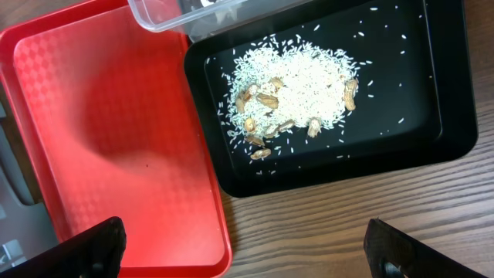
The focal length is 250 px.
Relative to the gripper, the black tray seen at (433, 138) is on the right.
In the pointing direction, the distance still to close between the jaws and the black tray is 18.4 centimetres.
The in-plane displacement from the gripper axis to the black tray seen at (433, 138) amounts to 21.2 centimetres right and 4.5 centimetres down.
